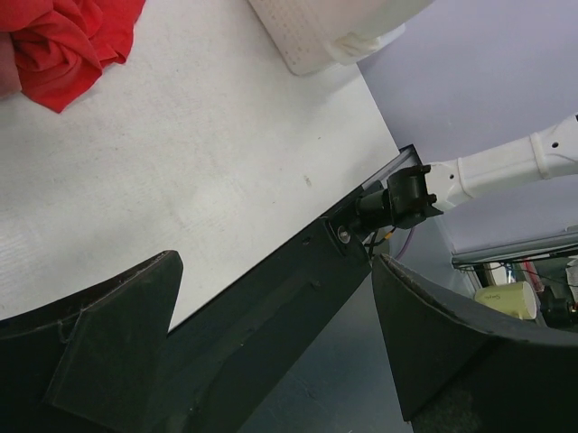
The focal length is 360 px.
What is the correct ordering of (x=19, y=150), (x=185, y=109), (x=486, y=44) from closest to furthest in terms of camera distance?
(x=19, y=150), (x=185, y=109), (x=486, y=44)

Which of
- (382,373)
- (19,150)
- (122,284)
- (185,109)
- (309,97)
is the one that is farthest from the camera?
(309,97)

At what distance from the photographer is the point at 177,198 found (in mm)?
410

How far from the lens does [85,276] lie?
12.91 inches

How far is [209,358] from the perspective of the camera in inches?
15.27

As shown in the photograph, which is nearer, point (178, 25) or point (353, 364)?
point (178, 25)

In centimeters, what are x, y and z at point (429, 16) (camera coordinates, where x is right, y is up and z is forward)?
(29.0, 41.6, 71.6)

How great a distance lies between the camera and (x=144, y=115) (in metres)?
0.408

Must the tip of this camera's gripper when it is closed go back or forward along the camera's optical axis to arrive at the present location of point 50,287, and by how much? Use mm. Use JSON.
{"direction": "forward", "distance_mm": 158}

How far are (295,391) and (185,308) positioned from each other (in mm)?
187

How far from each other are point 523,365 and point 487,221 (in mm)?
861

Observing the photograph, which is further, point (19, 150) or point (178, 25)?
point (178, 25)

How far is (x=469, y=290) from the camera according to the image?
2.859 feet

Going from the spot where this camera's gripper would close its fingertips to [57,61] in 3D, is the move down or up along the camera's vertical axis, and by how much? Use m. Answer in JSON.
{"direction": "up", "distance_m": 0.155}

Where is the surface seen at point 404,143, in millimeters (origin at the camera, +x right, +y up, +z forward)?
(281, 185, 852)

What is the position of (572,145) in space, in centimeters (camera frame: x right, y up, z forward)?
(32.9, 8.6, 40.4)

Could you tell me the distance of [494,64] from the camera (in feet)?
2.242

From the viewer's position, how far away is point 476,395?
67 millimetres

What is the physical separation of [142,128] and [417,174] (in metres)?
0.378

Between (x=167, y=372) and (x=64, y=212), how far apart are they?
0.605 ft

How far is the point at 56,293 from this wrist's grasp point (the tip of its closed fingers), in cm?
25.9

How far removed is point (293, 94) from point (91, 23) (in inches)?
12.60

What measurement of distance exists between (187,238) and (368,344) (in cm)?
34.6

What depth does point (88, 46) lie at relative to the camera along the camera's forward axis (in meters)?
0.323

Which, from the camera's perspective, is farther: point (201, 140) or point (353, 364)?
point (353, 364)

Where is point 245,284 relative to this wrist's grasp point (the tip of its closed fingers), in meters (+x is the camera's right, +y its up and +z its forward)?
(-0.047, -0.063, 0.294)

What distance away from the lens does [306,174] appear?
0.571 meters
